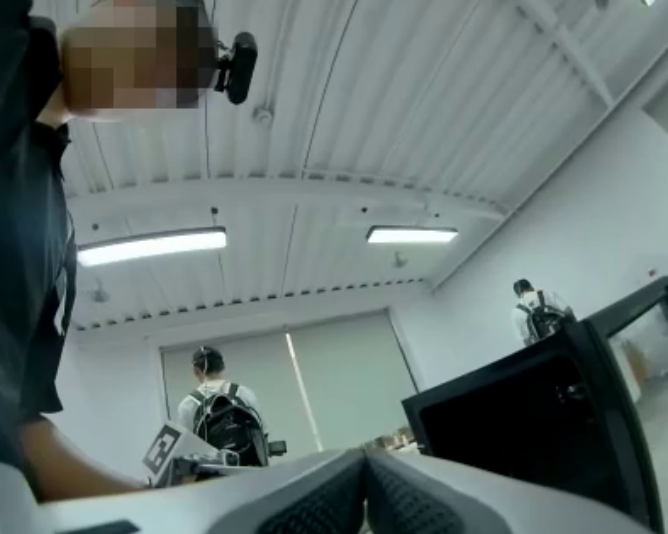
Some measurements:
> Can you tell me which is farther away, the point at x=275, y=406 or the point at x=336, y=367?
the point at x=336, y=367
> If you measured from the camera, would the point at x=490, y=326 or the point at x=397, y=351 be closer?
the point at x=490, y=326
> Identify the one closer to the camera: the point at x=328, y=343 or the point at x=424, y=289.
the point at x=328, y=343
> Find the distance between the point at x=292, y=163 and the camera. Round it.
2.0 metres
